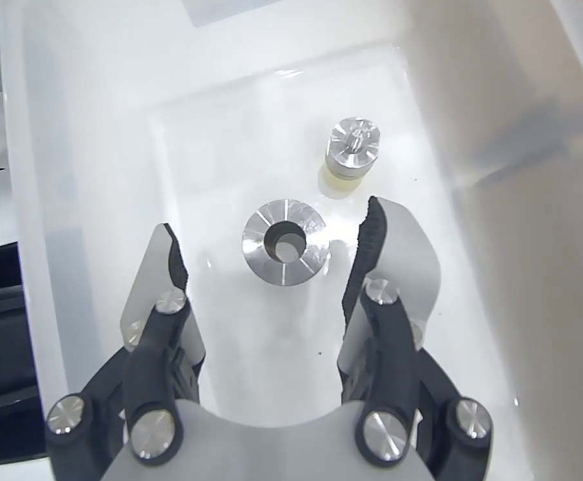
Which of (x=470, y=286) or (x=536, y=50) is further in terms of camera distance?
(x=470, y=286)

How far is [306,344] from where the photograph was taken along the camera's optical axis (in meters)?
0.180

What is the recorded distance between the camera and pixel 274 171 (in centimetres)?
18.8

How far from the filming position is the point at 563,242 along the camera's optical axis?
11.4 centimetres

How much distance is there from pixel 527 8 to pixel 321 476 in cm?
15.0

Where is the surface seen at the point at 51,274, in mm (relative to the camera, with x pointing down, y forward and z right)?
(11, 99, -80)

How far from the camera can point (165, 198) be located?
191mm

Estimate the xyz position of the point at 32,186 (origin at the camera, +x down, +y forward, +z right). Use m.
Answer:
(-0.018, 0.100, -0.089)

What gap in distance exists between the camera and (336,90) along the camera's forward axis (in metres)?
0.189

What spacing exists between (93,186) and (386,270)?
14.0 cm

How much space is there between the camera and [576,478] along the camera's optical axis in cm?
13.6

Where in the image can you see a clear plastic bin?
(559, 153)

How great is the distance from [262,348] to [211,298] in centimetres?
4.2

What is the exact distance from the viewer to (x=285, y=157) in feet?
0.618

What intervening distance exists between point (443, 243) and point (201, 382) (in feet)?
0.534

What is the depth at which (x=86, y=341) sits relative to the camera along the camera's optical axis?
0.368ft

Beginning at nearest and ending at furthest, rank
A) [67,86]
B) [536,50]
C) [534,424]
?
[536,50]
[67,86]
[534,424]

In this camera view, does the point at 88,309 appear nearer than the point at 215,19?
Yes
